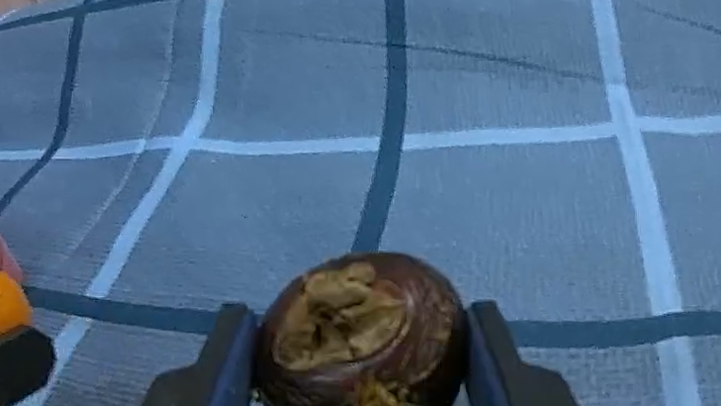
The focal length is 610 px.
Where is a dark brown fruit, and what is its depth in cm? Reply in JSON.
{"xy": [358, 366], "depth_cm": 10.0}
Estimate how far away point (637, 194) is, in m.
0.213
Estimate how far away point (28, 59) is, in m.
0.363
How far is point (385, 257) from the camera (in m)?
0.117
